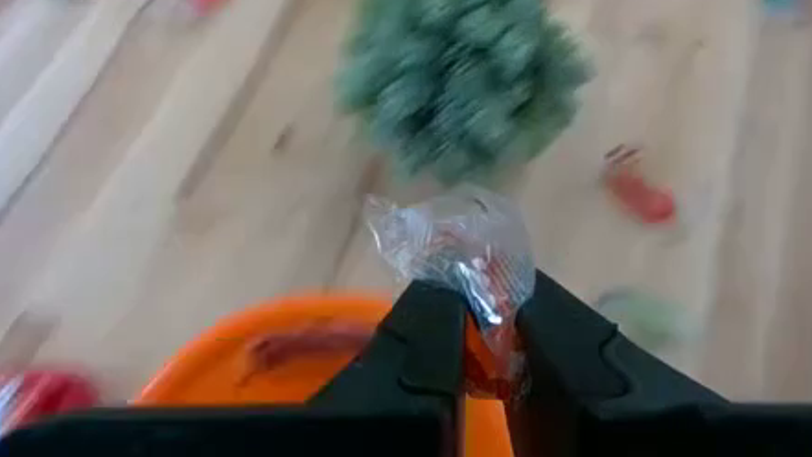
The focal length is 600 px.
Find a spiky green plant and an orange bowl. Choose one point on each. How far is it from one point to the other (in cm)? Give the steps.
Spiky green plant: at (464, 70), depth ≈ 30.1 cm
Orange bowl: at (207, 376), depth ≈ 24.0 cm
Gap in the image plane ≈ 17.2 cm
Depth gap = 30.1 − 24.0 = 6.1 cm
Total distance = √(gap in the image plane² + depth gap²) = √(17.2² + 6.1²) = 18.2 cm
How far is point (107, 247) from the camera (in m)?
0.37
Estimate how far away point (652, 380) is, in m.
0.06
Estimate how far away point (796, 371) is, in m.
0.38
